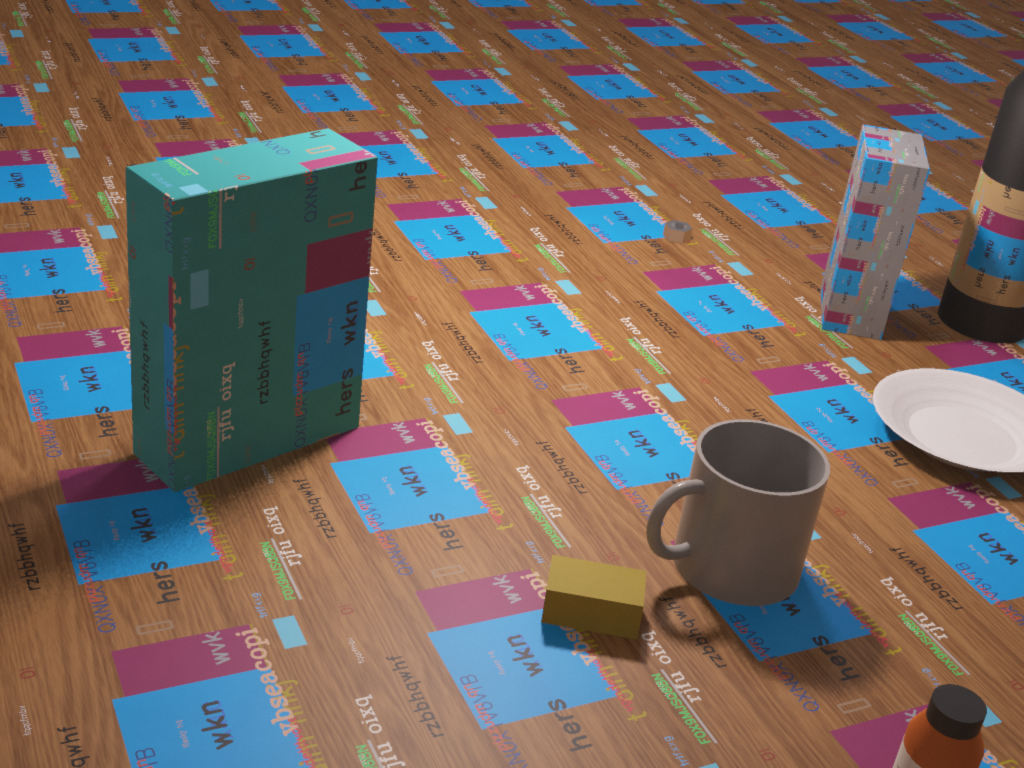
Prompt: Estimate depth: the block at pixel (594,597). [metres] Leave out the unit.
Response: 0.91

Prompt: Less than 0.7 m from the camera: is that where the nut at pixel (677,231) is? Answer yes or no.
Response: No

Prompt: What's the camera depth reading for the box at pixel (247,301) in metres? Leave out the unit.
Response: 0.96

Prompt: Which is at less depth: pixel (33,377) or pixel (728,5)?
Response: pixel (33,377)

